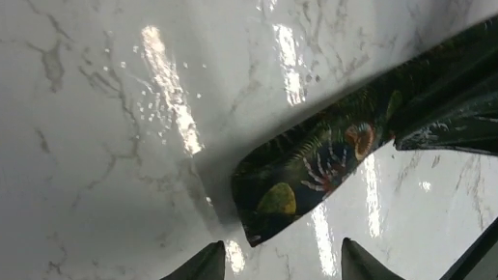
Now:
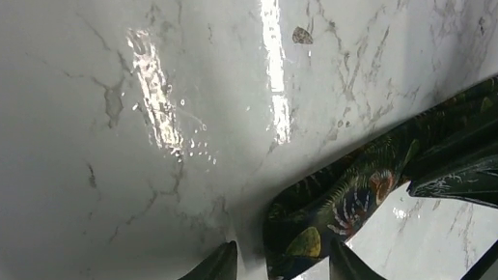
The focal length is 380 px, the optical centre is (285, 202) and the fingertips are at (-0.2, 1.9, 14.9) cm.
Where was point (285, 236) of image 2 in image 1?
[253, 192]
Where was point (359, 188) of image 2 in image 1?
[334, 143]
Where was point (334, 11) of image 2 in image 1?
out of view
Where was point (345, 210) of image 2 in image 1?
[320, 165]
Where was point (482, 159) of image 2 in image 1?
[465, 103]
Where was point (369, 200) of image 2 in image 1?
[346, 154]
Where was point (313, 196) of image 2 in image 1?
[283, 152]
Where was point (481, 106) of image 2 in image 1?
[470, 51]
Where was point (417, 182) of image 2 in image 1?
[401, 135]
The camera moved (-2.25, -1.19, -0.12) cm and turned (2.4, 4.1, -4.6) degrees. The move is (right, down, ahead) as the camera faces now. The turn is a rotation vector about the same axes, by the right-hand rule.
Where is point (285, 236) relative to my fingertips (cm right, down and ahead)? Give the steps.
In image 1: (253, 192)
Lens distortion: small
Without the rotation = (253, 192) rotated by (-2.4, -4.1, 4.6) degrees = (226, 204)
Disparity in x = 226 - 285 = -59 px
Pixels from centre = 226 - 285 = -59 px
Depth = (focal length * move right - pixels from centre * move ahead) / disparity = (380 * (-2.25) - (-59) * (-0.12)) / (-59) = (-855 - 7.08) / (-59) = -862.08 / (-59) = 14.6 cm
Right of the camera = (x - centre x) * depth / focal length = (285 - 285) * 14.6 / 380 = 0.0 cm
Down from the camera = (y - centre y) * depth / focal length = (236 - 202) * 14.6 / 380 = 1.3 cm
From the fingertips = (right, down, depth) - fingertips = (0.0, 1.3, 14.6) - (-0.2, 1.9, 14.9) = (0.2, -0.6, -0.3) cm
Would closing now pinch that exact spot? yes
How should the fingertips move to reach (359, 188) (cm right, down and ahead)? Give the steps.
In image 1: (334, 143)
Lens distortion: small
Without the rotation = (334, 143) rotated by (-2.4, -4.1, 4.6) degrees = (310, 163)
Disparity in x = 310 - 359 = -49 px
Pixels from centre = 310 - 285 = 25 px
Depth = (focal length * move right - pixels from centre * move ahead) / disparity = (380 * (-2.25) - 25 * (-0.12)) / (-49) = (-855 - (-3)) / (-49) = -852 / (-49) = 17.4 cm
Right of the camera = (x - centre x) * depth / focal length = (359 - 285) * 17.4 / 380 = 3.4 cm
Down from the camera = (y - centre y) * depth / focal length = (188 - 202) * 17.4 / 380 = -0.6 cm
From the fingertips = (right, down, depth) - fingertips = (3.4, -0.6, 17.4) - (-0.2, 1.9, 14.9) = (3.6, -2.5, 2.5) cm
Would closing now pinch that exact spot? no
